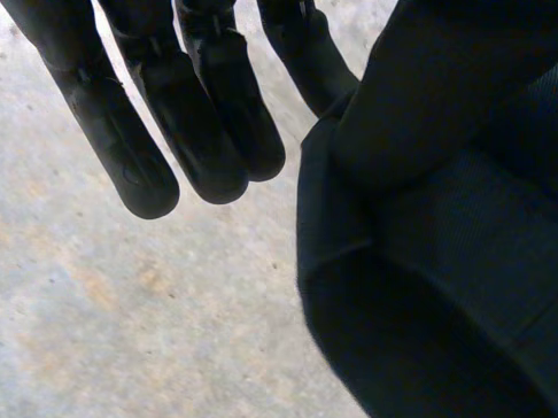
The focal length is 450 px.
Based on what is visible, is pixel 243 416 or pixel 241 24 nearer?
pixel 243 416

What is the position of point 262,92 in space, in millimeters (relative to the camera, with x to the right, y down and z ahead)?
(-21, -148, 572)

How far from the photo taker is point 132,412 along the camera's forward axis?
487 millimetres

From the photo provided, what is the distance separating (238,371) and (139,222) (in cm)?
20.6

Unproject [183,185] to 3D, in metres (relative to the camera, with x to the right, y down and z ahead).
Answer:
(-0.116, -0.028, 0.540)

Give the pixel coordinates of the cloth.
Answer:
[473,252]

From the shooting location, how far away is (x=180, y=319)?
20.04 inches

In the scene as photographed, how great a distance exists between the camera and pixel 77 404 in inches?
19.14

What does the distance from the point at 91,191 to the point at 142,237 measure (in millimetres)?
85

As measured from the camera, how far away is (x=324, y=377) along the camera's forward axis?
1.653 feet

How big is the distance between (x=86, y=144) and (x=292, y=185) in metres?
0.257

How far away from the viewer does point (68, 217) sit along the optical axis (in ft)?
1.726

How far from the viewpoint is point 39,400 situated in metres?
0.485

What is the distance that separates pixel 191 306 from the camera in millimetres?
513

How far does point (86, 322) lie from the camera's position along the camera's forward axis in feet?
1.653

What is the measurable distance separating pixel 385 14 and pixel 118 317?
51.0 centimetres
